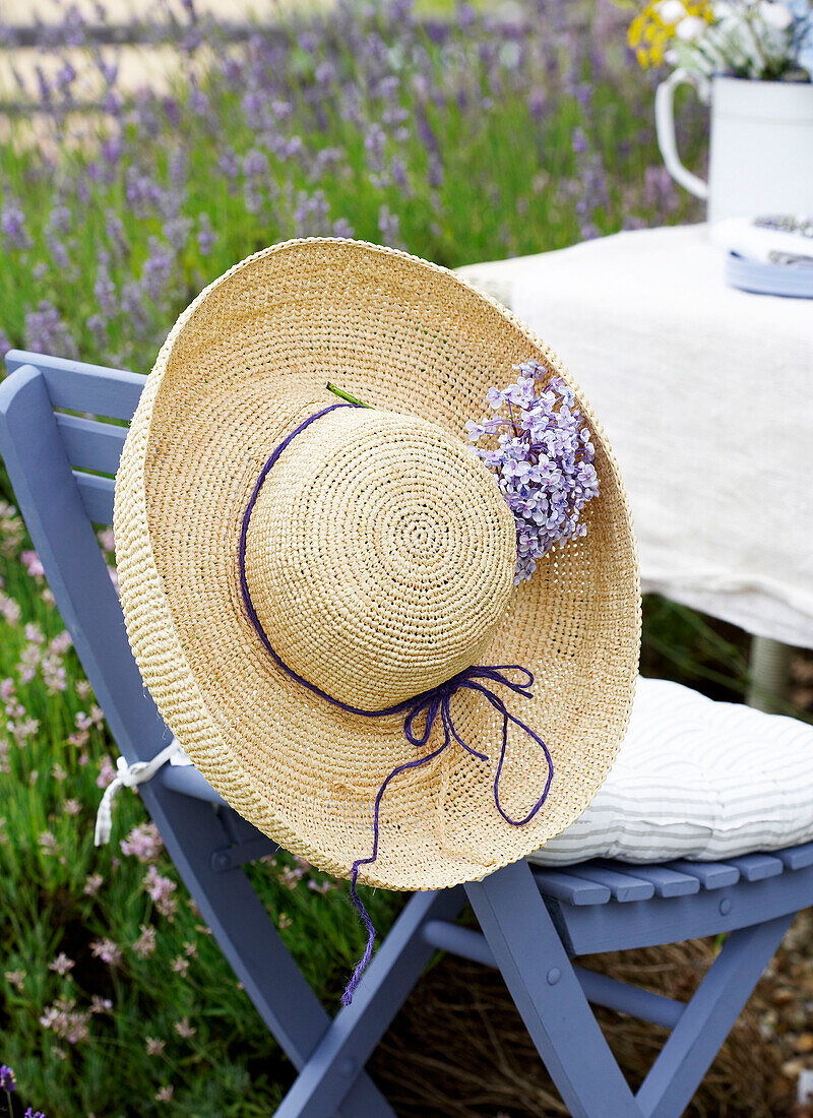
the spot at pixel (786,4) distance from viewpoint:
170.4 centimetres.
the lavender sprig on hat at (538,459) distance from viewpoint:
115.6 centimetres.
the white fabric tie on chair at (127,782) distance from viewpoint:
131.9 centimetres.
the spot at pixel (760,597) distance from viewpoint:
169.3 centimetres.
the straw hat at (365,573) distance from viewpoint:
107.0 centimetres.
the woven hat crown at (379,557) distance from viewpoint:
107.7 centimetres.
